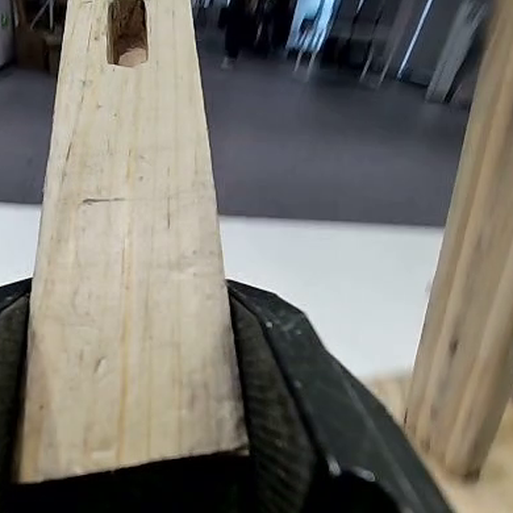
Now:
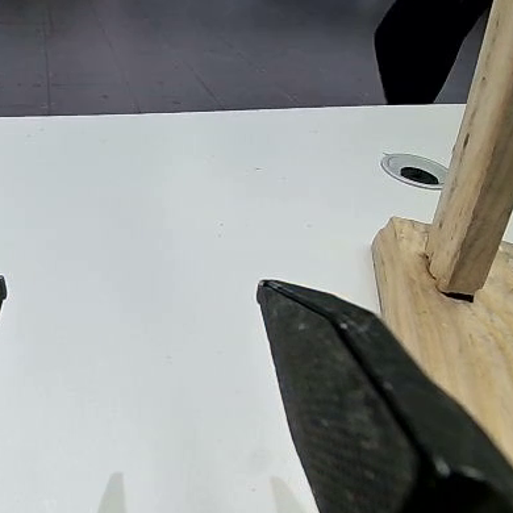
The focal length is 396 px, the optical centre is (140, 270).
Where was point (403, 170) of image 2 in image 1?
hidden
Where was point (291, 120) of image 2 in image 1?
[344, 234]
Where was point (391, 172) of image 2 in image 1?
hidden
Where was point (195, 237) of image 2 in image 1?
hidden
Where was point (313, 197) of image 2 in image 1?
[363, 310]
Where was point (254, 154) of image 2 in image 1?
[308, 263]
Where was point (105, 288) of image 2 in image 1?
hidden
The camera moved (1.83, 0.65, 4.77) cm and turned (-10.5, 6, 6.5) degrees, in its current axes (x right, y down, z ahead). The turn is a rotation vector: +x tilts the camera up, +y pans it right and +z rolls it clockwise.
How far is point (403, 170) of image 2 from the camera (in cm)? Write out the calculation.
Same point in image 1: hidden, so can't triangulate
Depth ≈ 34.9 cm
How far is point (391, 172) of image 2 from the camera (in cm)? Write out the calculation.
Same point in image 1: hidden, so can't triangulate
Depth ≈ 34.6 cm
